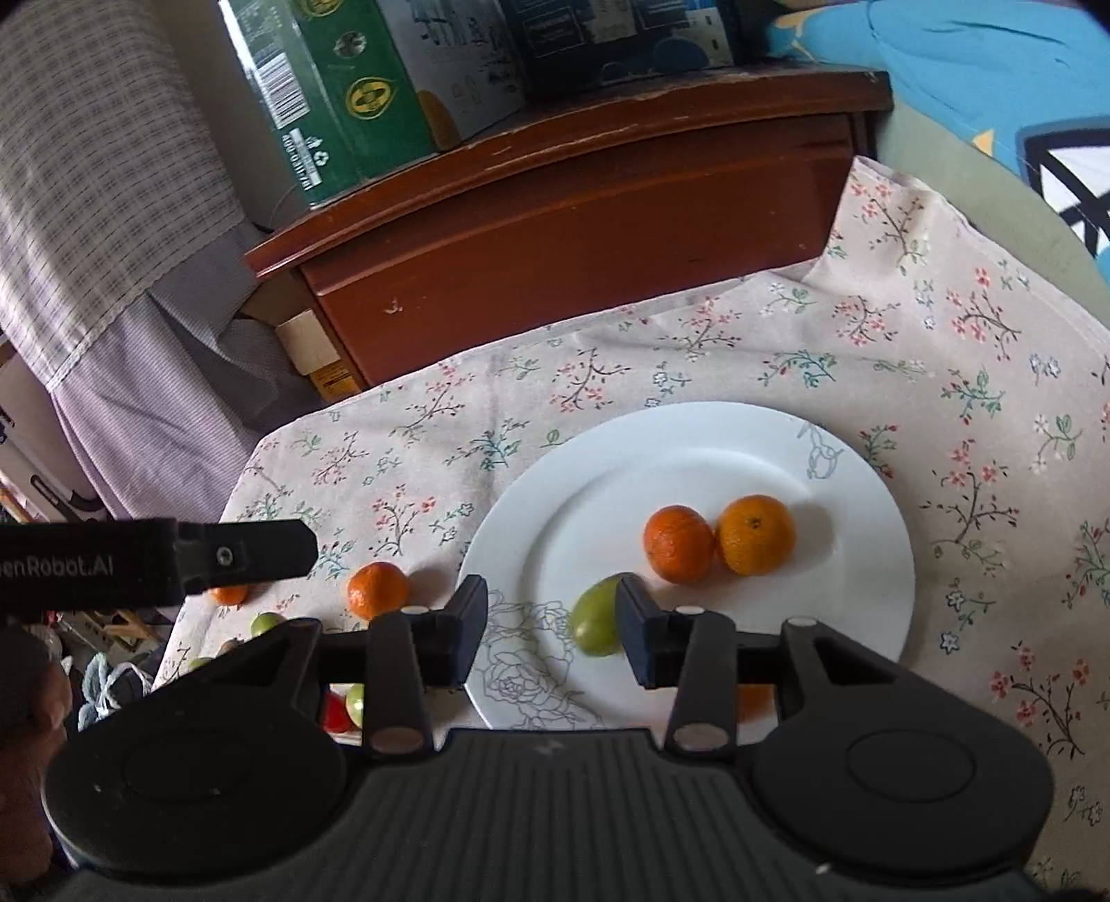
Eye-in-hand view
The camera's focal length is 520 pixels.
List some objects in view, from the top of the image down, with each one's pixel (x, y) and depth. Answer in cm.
dark blue box: [565, 47], 42.0 cm
green cardboard box: [353, 93], 25.3 cm
brown wooden cabinet: [607, 198], 31.7 cm
white plate: [574, 520], 26.0 cm
orange fruit: [756, 534], 19.2 cm
orange fruit: [678, 542], 20.1 cm
orange fruit: [377, 588], 24.6 cm
orange fruit: [227, 595], 29.6 cm
green fruit: [264, 622], 25.5 cm
green fruit: [592, 625], 19.1 cm

